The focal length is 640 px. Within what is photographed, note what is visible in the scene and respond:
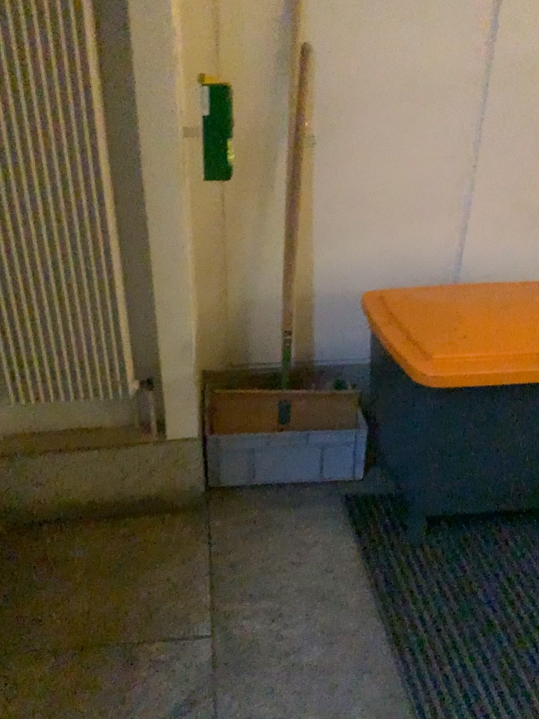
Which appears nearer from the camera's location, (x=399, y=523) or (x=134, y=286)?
(x=134, y=286)

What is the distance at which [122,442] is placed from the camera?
2162 millimetres

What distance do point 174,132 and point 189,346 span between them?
744 millimetres

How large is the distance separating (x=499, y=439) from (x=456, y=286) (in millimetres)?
625

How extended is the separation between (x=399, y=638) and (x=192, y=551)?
69 centimetres

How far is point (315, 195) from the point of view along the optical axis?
7.51 ft

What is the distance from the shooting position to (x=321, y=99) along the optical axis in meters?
2.14

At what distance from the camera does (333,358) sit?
258cm

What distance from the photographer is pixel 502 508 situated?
84.1 inches

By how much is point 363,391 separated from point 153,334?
0.78 m

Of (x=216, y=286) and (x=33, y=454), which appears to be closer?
(x=33, y=454)

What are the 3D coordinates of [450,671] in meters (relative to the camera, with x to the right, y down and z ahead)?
(0.48, 0.82, 1.68)

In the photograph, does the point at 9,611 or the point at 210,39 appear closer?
the point at 9,611

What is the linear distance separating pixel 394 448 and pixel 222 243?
3.20 feet

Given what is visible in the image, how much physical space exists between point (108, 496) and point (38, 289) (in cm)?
76

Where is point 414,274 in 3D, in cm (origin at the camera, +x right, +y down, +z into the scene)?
(56, -33, 246)

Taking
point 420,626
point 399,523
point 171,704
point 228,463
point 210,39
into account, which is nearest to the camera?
point 171,704

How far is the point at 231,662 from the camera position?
1692mm

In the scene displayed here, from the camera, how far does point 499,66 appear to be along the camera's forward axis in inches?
84.6

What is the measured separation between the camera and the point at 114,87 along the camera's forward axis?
1.72 metres

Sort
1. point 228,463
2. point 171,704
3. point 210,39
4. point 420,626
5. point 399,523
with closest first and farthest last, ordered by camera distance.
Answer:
point 171,704, point 420,626, point 210,39, point 399,523, point 228,463

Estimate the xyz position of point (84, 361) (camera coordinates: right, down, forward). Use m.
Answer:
(-0.59, 0.01, 2.01)

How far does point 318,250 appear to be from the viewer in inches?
93.9
